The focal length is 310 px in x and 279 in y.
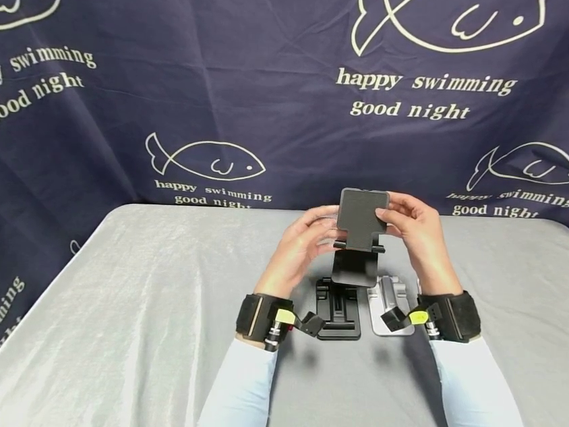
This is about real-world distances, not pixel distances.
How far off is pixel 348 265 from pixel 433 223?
0.538ft

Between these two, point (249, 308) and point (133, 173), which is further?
point (133, 173)

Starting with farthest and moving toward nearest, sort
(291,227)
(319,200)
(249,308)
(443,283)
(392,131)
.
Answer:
(319,200)
(392,131)
(291,227)
(249,308)
(443,283)

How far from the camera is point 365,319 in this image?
1.649 ft

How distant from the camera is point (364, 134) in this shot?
519 mm

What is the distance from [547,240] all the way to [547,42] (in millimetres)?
439

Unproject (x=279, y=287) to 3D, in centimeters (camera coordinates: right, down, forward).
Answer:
(-0.6, 10.6, 41.1)

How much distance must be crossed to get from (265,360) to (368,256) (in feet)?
0.758

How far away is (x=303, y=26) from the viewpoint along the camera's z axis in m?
0.409

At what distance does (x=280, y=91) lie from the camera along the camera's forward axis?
0.482 metres

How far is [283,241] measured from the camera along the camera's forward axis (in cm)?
42.2

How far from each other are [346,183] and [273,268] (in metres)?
0.287

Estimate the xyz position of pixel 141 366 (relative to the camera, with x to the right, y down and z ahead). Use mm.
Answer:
(-205, 243, 476)

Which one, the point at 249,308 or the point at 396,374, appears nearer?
the point at 249,308

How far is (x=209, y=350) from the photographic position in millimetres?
488

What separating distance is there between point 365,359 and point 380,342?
38 millimetres

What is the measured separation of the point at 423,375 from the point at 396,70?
0.489m

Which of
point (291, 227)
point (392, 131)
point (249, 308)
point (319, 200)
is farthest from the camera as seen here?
point (319, 200)

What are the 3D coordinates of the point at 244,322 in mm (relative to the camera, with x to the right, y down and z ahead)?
(-48, 147, 391)

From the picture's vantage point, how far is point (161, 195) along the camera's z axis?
2.475 feet

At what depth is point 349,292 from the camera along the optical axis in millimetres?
532

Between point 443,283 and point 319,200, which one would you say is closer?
point 443,283

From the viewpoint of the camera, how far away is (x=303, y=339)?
49.1cm
